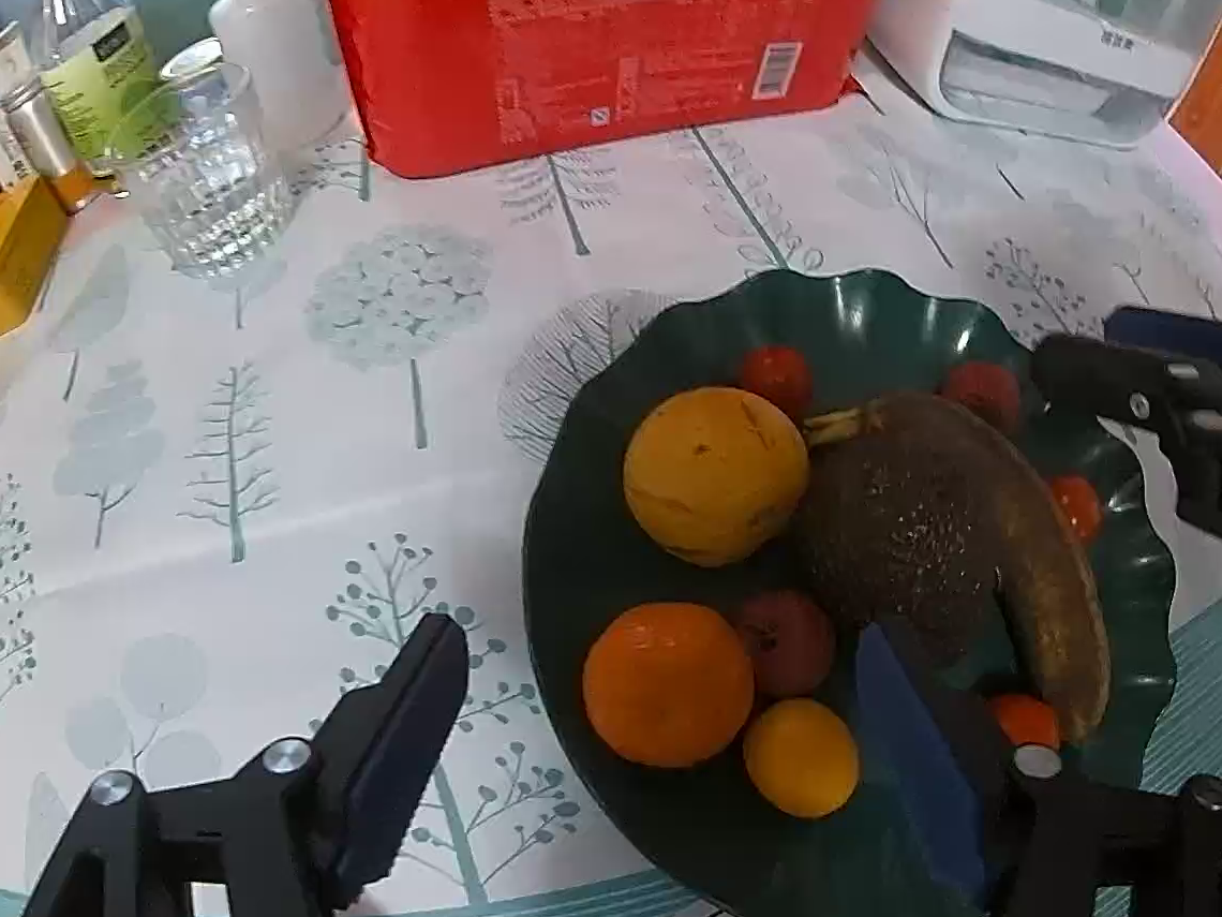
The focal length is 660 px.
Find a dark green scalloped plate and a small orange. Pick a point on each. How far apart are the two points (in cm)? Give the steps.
Dark green scalloped plate: pixel (846, 874), depth ≈ 16.0 cm
Small orange: pixel (667, 680), depth ≈ 16.0 cm
Gap in the image plane ≈ 8.5 cm
Depth gap = 16.0 - 16.0 = 0.0 cm
Distance = √(gap in the image plane² + depth gap²) = √(8.5² + 0.0²) = 8.5 cm
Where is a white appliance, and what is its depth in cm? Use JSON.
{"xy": [1084, 3], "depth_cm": 26.9}
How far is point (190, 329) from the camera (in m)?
0.258
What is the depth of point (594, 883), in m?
0.171
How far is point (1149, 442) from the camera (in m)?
0.258
